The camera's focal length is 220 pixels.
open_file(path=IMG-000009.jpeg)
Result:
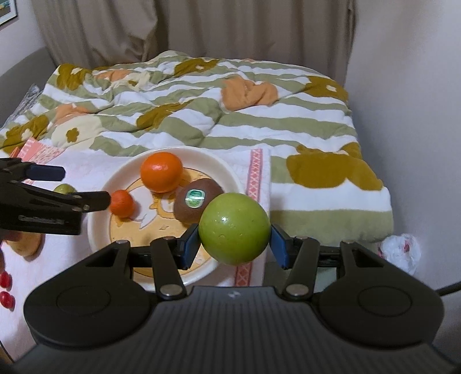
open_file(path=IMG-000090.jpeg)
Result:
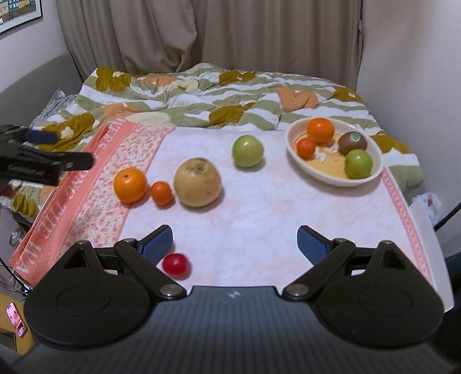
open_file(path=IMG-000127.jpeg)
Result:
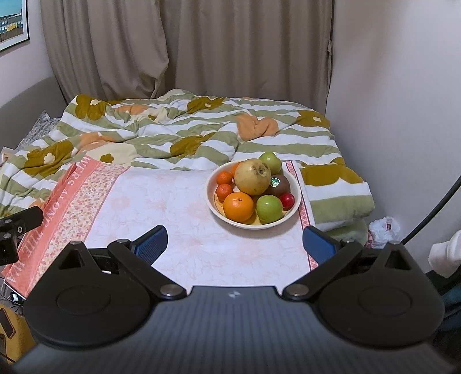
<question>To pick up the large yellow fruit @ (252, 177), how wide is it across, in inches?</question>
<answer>2.8</answer>
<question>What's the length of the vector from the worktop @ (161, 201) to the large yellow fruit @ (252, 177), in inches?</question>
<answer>8.3</answer>
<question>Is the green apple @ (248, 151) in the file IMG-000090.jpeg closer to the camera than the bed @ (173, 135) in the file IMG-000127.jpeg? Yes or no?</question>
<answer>Yes.</answer>
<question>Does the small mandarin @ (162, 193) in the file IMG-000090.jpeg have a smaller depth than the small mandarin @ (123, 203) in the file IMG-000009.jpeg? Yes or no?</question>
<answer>No.</answer>
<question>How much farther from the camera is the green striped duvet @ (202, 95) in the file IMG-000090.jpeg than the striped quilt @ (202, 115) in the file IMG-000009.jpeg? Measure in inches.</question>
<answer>13.6</answer>
